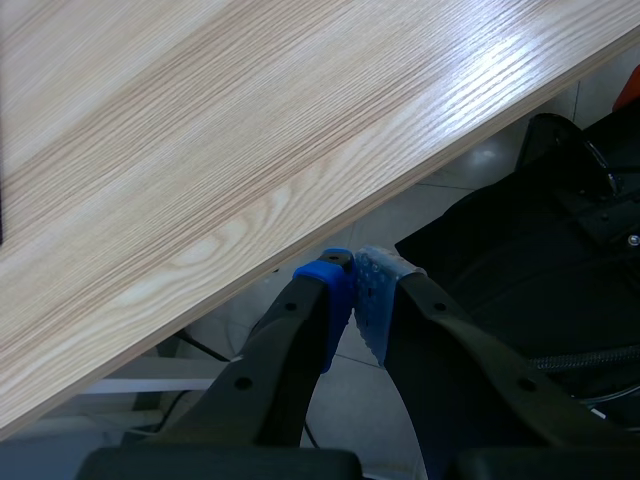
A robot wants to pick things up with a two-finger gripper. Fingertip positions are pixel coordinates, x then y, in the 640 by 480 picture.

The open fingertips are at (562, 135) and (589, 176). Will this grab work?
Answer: No

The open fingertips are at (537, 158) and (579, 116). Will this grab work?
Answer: Yes

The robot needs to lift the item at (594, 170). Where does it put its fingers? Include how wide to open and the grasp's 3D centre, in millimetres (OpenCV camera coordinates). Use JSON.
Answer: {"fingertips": [[556, 163], [590, 137]], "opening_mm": 39, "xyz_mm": [245, -96, 380]}

